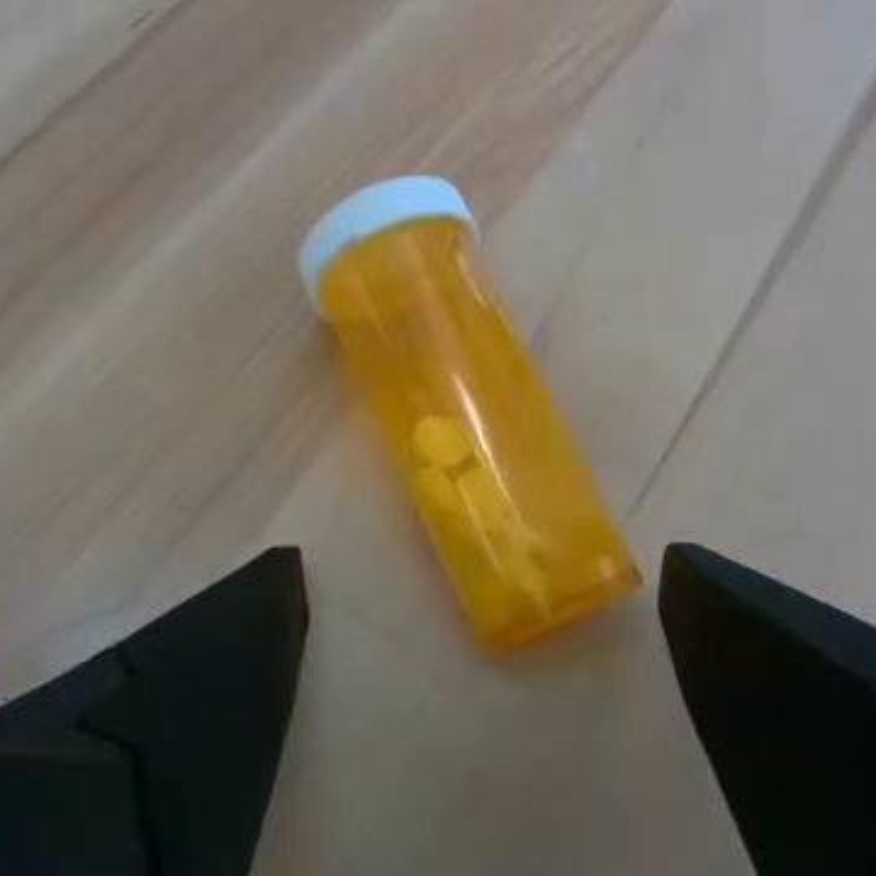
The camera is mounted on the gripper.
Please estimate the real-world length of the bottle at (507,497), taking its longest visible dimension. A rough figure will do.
That's around 6 centimeters.
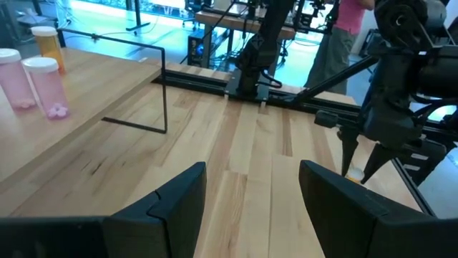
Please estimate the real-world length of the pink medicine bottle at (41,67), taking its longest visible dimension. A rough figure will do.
That's around 6 centimeters.
